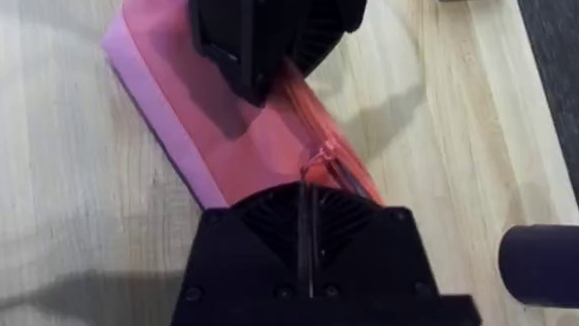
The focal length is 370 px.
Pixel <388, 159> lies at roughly 32.0 centimeters from the camera.
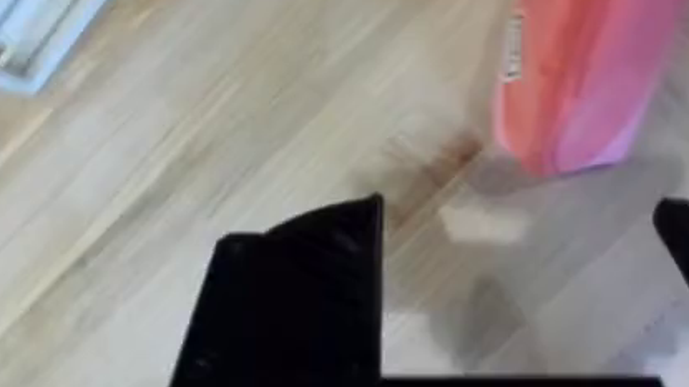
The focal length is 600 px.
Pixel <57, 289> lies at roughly 43.2 centimeters from the camera.
